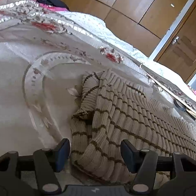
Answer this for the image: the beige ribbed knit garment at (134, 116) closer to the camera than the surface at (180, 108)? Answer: yes
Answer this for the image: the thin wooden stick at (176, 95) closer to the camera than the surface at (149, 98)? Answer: no
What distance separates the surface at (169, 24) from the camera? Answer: approximately 183.1 centimeters
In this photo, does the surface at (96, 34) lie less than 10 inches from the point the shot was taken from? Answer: no
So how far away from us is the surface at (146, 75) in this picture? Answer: approximately 58.1 centimeters
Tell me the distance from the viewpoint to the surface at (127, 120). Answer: approximately 20.7 centimeters
